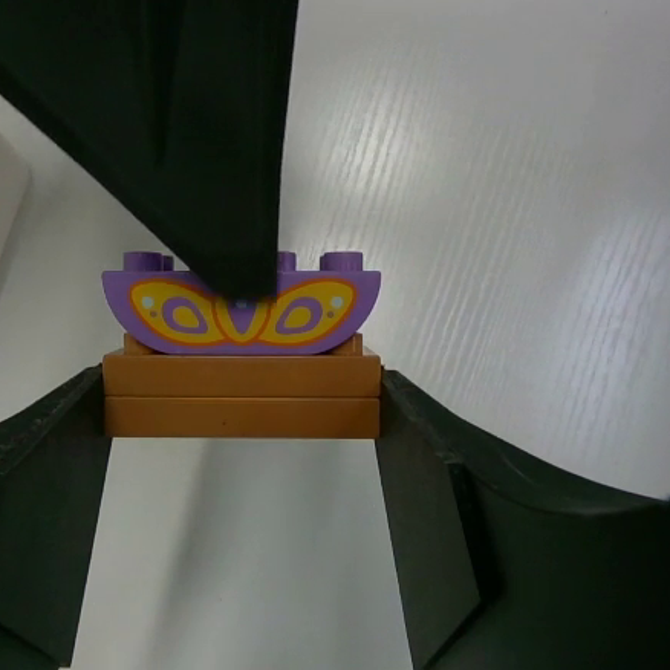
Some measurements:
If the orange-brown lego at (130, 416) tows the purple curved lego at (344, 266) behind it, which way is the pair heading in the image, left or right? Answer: left
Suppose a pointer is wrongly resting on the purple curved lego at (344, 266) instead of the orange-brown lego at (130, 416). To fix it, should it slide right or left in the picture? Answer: left
